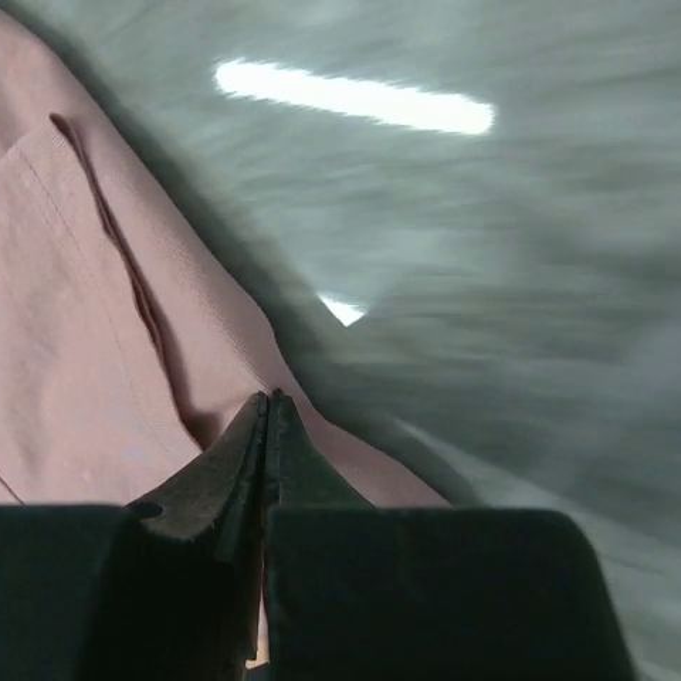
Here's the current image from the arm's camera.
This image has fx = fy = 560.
How far apart are the fingertips and the pink cloth at <31, 315> (cm)?
=> 10.9cm.
